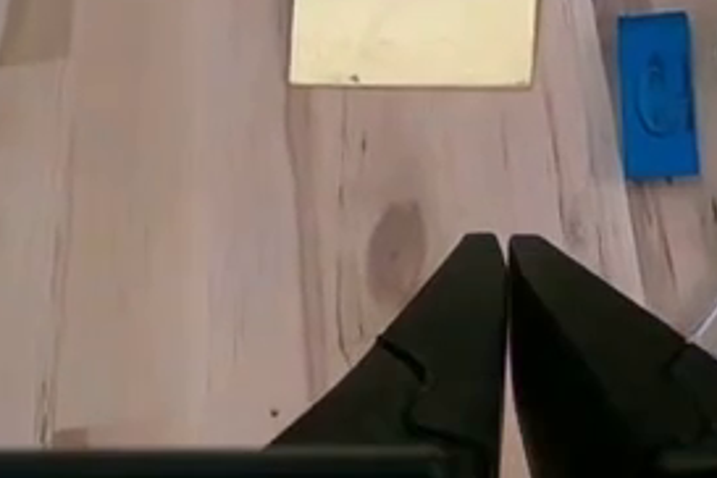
Question: Camera distance of the small flat blue rectangular block (metres)? Round it.
Answer: 0.23 m

Question: width of the small flat blue rectangular block (metres)? Round it.
Answer: 0.02 m

Question: distance from camera to the light wooden table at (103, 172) (metres)? Round it.
Answer: 0.28 m

